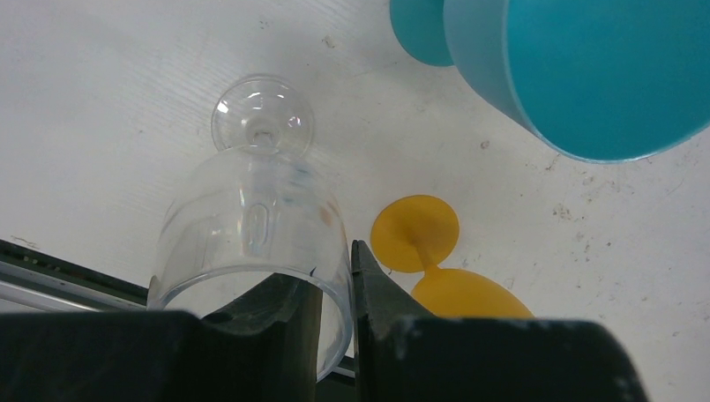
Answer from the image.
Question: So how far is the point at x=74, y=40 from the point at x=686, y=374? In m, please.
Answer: 0.677 meters

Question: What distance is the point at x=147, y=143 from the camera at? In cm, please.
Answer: 26.1 centimeters

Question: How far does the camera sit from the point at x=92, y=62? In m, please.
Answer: 0.235 meters

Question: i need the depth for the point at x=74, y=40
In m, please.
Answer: 0.229 meters

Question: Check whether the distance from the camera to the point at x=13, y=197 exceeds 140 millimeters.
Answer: Yes

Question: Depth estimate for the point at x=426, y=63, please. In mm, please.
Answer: 258 millimeters

